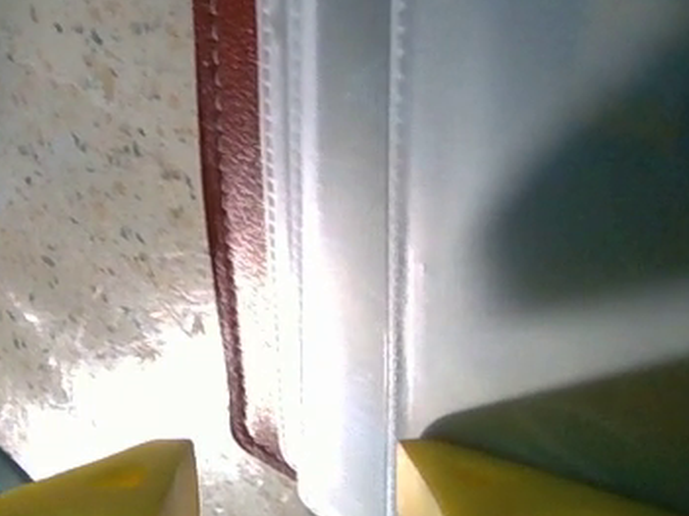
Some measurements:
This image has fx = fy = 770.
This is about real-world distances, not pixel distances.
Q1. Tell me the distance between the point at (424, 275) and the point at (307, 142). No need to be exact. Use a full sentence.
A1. The point at (424, 275) and the point at (307, 142) are 2 centimetres apart.

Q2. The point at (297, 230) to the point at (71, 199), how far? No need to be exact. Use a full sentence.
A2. The Euclidean distance from the point at (297, 230) to the point at (71, 199) measures 7 centimetres.

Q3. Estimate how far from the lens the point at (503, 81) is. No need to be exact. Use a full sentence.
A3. The distance between the lens and the point at (503, 81) is 6 centimetres.

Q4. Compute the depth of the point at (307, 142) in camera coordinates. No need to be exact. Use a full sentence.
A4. The distance between the lens and the point at (307, 142) is 8 centimetres.

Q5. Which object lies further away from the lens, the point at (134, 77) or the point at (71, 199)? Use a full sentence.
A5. Between the point at (134, 77) and the point at (71, 199), the greater distance from the camera belongs to the point at (71, 199).

